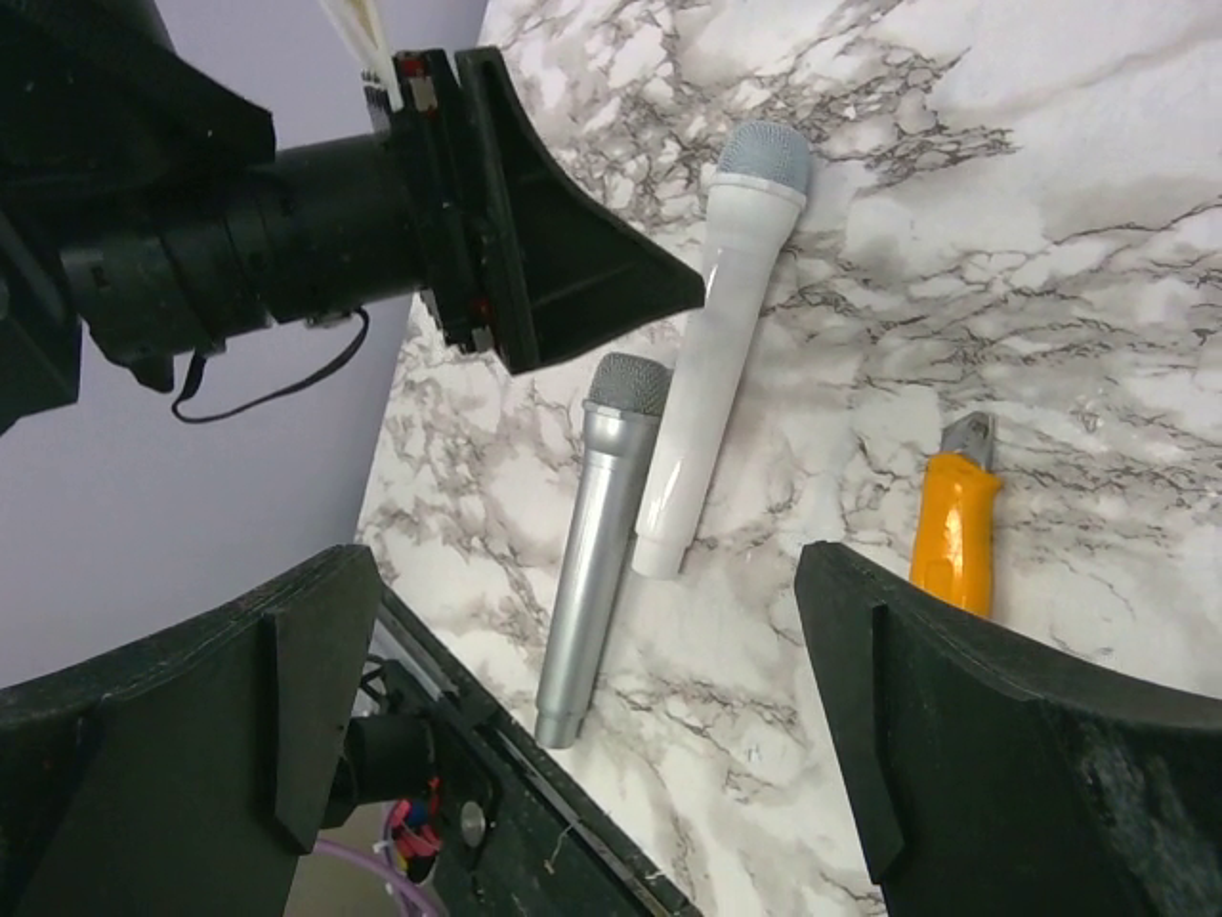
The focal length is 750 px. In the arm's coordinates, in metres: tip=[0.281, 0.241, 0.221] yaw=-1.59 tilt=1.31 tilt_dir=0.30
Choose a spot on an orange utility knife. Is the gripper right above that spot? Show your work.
Orange utility knife: pixel (951, 553)
Spot straight below the gripper: (1014, 614)
Offset right in the picture ≈ -0.011 m
Offset up in the picture ≈ 0.023 m
Picture right, in the arm's axes = (cos(yaw), sin(yaw)) = (cos(-1.59), sin(-1.59)) = (-0.019, -1.000)
Picture up, in the arm's axes = (-sin(yaw), cos(yaw)) = (1.000, -0.019)
Move = offset right · picture right + offset up · picture up = -0.011 · (-0.019, -1.000) + 0.023 · (1.000, -0.019) = (0.023, 0.011) m
Target = tip + move = (0.281, 0.241) + (0.023, 0.011) = (0.304, 0.252) m
Distance to move = √(0.023² + 0.011²) = 0.025 m
Lined up (within 0.02 m)? 0.025 ≥ 0.02, so no
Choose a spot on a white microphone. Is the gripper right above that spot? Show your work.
White microphone: pixel (757, 195)
Spot straight below the gripper: (1014, 614)
Offset right in the picture ≈ -0.075 m
Offset up in the picture ≈ 0.205 m
Picture right, in the arm's axes = (cos(yaw), sin(yaw)) = (cos(-1.59), sin(-1.59)) = (-0.019, -1.000)
Picture up, in the arm's axes = (-sin(yaw), cos(yaw)) = (1.000, -0.019)
Move = offset right · picture right + offset up · picture up = -0.075 · (-0.019, -1.000) + 0.205 · (1.000, -0.019) = (0.206, 0.071) m
Target = tip + move = (0.281, 0.241) + (0.206, 0.071) = (0.487, 0.312) m
Distance to move = √(0.206² + 0.071²) = 0.218 m
Lined up (within 0.02 m)? 0.218 ≥ 0.02, so no
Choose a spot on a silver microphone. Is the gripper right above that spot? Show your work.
Silver microphone: pixel (625, 402)
Spot straight below the gripper: (1014, 614)
Offset right in the picture ≈ -0.165 m
Offset up in the picture ≈ 0.122 m
Picture right, in the arm's axes = (cos(yaw), sin(yaw)) = (cos(-1.59), sin(-1.59)) = (-0.019, -1.000)
Picture up, in the arm's axes = (-sin(yaw), cos(yaw)) = (1.000, -0.019)
Move = offset right · picture right + offset up · picture up = -0.165 · (-0.019, -1.000) + 0.122 · (1.000, -0.019) = (0.125, 0.163) m
Target = tip + move = (0.281, 0.241) + (0.125, 0.163) = (0.406, 0.404) m
Distance to move = √(0.125² + 0.163²) = 0.205 m
Lined up (within 0.02 m)? 0.205 ≥ 0.02, so no
